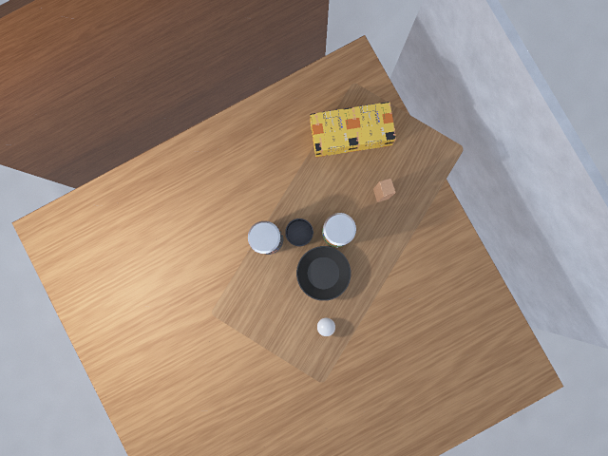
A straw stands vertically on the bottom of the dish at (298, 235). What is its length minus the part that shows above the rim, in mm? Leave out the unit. 19
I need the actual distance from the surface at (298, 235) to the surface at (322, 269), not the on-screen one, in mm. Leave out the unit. 93
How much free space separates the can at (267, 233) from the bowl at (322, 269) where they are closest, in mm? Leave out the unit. 51
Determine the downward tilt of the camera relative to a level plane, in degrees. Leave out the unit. 86
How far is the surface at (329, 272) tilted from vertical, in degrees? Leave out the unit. 90
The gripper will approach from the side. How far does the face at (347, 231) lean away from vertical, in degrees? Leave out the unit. 90
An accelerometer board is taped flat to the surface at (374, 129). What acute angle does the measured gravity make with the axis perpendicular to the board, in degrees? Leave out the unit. 0
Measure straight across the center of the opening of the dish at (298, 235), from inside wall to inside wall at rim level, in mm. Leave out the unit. 56
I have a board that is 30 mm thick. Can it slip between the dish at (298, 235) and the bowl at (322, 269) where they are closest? No.
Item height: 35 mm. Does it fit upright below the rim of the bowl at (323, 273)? No.
